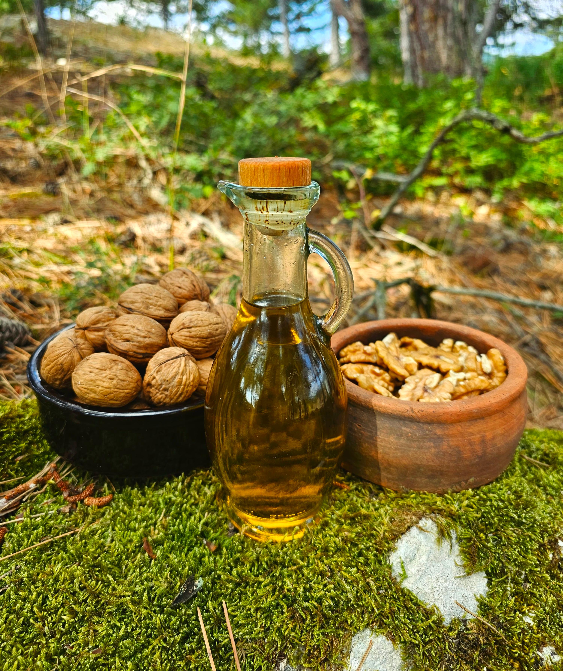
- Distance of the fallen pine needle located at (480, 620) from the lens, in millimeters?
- Approximately 322 mm.
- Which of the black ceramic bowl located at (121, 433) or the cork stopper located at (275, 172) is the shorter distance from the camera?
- The cork stopper.
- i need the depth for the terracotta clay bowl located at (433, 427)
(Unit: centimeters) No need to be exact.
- Approximately 34 cm.
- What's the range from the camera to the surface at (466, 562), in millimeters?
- Approximately 339 mm.
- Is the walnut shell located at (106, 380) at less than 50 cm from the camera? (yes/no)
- Yes.
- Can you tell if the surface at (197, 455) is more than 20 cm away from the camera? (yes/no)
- Yes.
